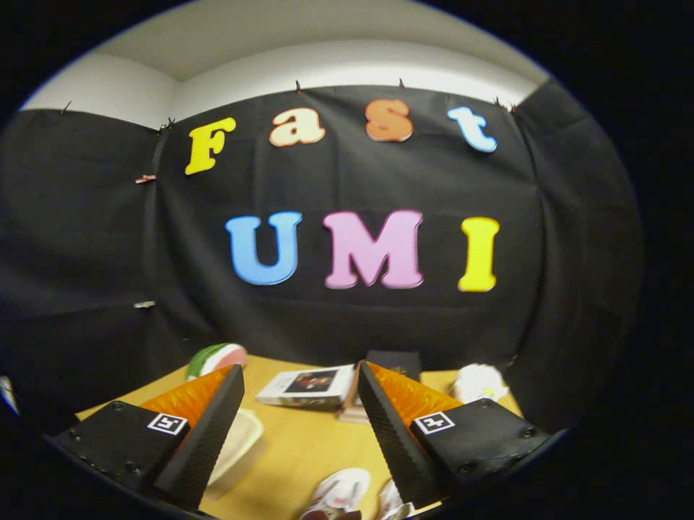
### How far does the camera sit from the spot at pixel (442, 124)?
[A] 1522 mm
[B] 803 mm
[B]

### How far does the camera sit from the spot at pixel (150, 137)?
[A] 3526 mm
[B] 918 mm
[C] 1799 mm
[B]

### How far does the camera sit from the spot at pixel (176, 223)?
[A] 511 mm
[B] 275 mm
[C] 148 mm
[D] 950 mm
[D]

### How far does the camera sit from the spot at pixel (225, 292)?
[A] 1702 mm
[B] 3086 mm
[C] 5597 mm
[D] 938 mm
[D]

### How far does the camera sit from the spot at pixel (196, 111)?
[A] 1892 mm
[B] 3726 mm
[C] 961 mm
[C]

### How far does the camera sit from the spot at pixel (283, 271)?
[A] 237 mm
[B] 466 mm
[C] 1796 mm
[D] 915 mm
[D]

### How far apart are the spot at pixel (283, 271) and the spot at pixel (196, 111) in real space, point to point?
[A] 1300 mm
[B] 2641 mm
[A]

